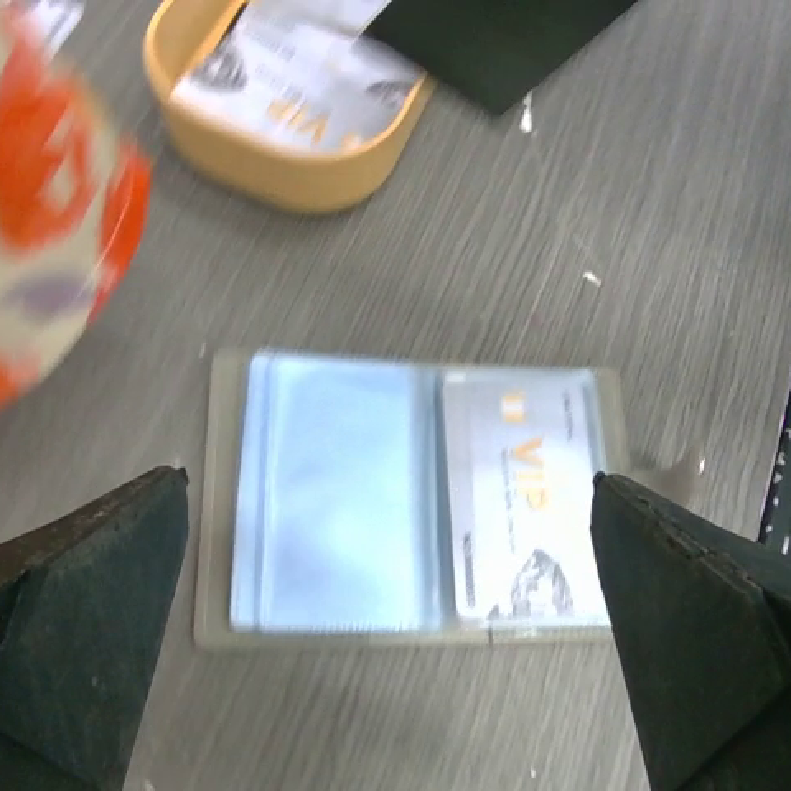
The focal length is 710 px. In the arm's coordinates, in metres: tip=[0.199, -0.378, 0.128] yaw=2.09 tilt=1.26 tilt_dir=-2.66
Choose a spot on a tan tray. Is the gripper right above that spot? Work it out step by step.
Tan tray: at (300, 182)
Where the gripper would land: (357, 561)
Error right in the image ≈ -0.026 m
Error up in the image ≈ 0.137 m
Image right, in the arm's axes = (cos(yaw), sin(yaw)) = (cos(2.09), sin(2.09)) = (-0.496, 0.868)
Image up, in the arm's axes = (-sin(yaw), cos(yaw)) = (-0.868, -0.496)
Move = error right × image right + error up × image up = -0.026 × (-0.496, 0.868) + 0.137 × (-0.868, -0.496) = (-0.106, -0.091) m
New position = tip + move = (0.199, -0.378) + (-0.106, -0.091) = (0.093, -0.469) m
Length of the move = √((-0.106)² + (-0.091)²) = 0.140 m
Lined up (within 0.02 m)? 0.140 ≥ 0.02, so no
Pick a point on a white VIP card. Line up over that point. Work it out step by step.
White VIP card: at (519, 421)
Where the gripper would land: (357, 561)
Error right in the image ≈ 0.060 m
Error up in the image ≈ 0.053 m
Image right, in the arm's axes = (cos(yaw), sin(yaw)) = (cos(2.09), sin(2.09)) = (-0.496, 0.868)
Image up, in the arm's axes = (-sin(yaw), cos(yaw)) = (-0.868, -0.496)
Move = error right × image right + error up × image up = 0.060 × (-0.496, 0.868) + 0.053 × (-0.868, -0.496) = (-0.076, 0.026) m
New position = tip + move = (0.199, -0.378) + (-0.076, 0.026) = (0.123, -0.352) m
Length of the move = √((-0.076)² + 0.026²) = 0.080 m
Lined up to begin with (within 0.02 m)? 0.080 ≥ 0.02, so no
